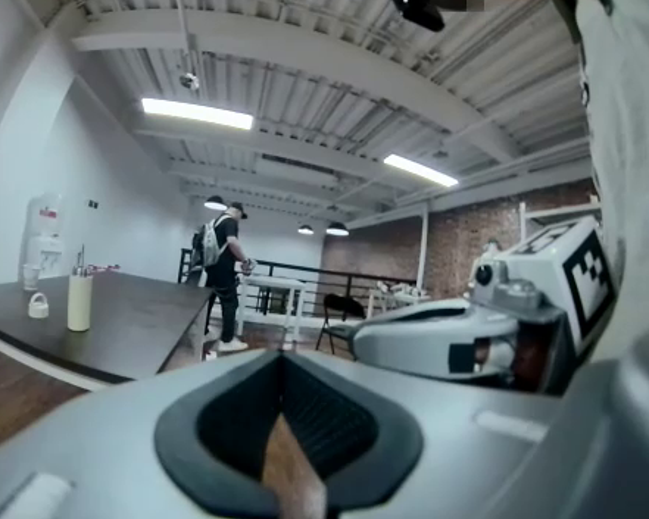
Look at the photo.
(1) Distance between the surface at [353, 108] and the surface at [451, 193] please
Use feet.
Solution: ~7.5 ft
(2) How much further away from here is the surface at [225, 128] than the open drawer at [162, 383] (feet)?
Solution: no open drawer in view
